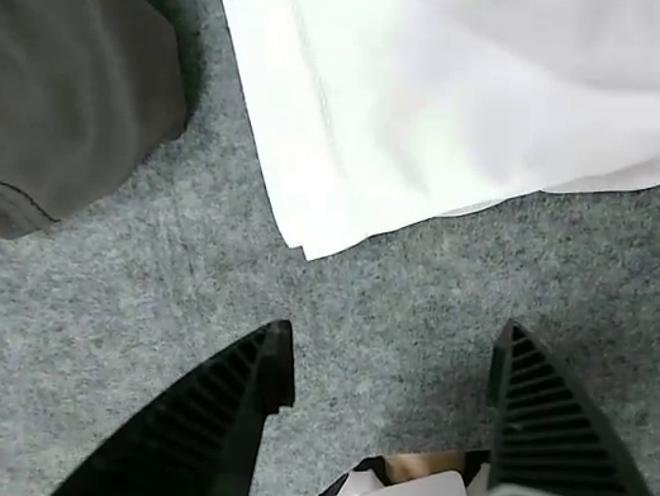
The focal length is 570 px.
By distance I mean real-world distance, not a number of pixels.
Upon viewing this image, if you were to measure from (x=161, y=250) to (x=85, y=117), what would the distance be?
0.06m

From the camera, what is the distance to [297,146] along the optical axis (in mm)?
186

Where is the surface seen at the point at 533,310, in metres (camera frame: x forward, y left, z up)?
(0.211, -0.074, -0.022)

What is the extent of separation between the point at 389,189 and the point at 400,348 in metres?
0.07

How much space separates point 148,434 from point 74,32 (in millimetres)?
106

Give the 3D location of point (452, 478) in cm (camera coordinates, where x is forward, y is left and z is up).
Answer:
(20.9, -4.4, -8.2)

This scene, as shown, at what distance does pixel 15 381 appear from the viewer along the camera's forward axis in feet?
0.76

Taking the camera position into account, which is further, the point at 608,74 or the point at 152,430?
the point at 608,74

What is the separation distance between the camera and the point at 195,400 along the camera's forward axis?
0.338 feet

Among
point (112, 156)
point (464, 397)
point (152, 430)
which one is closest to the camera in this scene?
point (152, 430)

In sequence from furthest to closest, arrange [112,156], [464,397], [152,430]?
[464,397] > [112,156] > [152,430]

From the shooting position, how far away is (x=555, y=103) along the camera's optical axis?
177mm

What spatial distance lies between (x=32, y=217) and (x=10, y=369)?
0.254ft

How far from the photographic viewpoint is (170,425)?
0.313ft

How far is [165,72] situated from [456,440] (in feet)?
0.57

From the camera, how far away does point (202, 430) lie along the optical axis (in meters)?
0.10

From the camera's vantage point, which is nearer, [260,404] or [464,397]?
[260,404]

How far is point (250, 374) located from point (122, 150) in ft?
0.30

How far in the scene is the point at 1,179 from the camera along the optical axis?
17.3 cm

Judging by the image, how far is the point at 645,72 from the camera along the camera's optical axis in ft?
0.57

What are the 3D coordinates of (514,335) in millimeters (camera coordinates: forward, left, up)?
(124, -39, -19)

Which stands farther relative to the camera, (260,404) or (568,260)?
(568,260)

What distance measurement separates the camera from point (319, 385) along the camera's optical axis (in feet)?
0.74
